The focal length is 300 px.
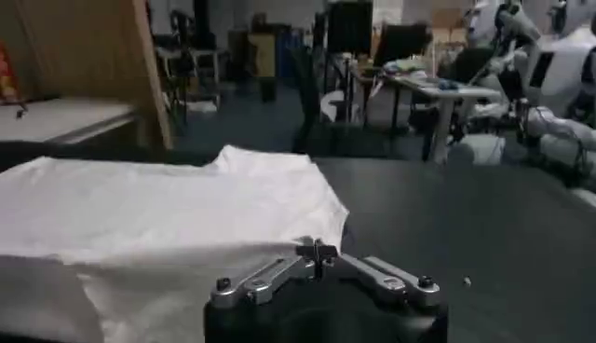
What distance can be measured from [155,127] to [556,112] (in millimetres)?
1855

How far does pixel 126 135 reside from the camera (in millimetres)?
1259

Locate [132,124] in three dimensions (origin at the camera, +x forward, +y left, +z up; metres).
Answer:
(1.255, 0.698, 0.212)

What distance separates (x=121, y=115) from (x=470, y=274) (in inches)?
47.51

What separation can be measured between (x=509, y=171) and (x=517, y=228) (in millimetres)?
227

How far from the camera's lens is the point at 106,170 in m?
0.568

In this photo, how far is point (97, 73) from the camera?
146.1 cm

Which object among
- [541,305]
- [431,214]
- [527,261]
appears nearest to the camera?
[541,305]

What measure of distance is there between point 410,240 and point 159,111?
110.8 cm

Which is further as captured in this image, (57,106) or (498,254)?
(57,106)

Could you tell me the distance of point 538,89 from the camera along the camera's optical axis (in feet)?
4.905

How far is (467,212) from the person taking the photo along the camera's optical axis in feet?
1.483

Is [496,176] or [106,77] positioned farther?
[106,77]

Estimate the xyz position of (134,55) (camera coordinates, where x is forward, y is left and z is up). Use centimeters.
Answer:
(144.2, 79.5, 57.4)

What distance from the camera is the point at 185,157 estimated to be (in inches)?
25.90

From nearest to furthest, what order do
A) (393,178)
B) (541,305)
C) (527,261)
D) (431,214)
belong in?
(541,305) < (527,261) < (431,214) < (393,178)

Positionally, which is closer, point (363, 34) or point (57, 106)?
point (57, 106)

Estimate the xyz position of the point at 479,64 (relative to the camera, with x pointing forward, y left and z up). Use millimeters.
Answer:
(1638, -974, 602)

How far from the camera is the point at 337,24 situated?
7.210 ft

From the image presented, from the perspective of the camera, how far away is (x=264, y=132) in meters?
3.641

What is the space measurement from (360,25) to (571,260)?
2182 millimetres

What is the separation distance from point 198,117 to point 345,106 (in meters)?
2.835

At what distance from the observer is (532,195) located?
1.649 feet
